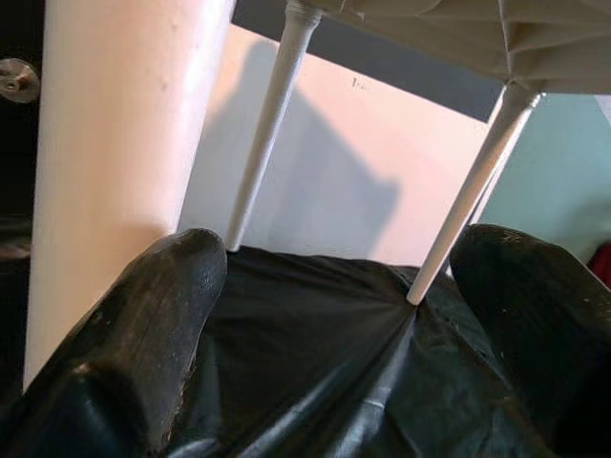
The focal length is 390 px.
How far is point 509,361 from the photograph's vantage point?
0.252 feet

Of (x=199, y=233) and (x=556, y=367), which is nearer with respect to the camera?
(x=556, y=367)

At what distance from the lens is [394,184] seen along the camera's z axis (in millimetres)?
748

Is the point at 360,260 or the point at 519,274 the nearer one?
the point at 519,274

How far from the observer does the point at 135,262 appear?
2.94 inches

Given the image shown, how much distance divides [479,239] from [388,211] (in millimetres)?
692

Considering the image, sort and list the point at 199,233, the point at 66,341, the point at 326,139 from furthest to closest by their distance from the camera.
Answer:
the point at 326,139, the point at 199,233, the point at 66,341

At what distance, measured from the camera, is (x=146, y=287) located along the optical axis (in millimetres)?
65

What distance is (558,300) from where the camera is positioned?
65mm

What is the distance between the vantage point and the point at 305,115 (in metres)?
0.62

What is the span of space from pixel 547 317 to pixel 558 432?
20 mm

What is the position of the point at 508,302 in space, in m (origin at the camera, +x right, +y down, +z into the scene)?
(0.040, 0.015, 0.077)

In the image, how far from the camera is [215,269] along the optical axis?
0.09m

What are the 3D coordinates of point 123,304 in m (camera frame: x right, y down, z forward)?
(-0.030, 0.012, 0.062)

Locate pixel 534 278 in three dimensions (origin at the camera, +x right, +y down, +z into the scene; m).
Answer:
(0.041, 0.009, 0.070)

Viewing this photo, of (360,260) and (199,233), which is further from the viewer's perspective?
(360,260)

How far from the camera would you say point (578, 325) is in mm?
61

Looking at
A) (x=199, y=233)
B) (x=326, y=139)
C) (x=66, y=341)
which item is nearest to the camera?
(x=66, y=341)

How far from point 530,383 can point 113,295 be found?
7.6 centimetres

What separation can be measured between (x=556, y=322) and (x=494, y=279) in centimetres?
1.9

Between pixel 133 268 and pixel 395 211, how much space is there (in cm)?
73.3

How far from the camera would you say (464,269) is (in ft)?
0.32

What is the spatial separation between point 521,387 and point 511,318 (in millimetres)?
13
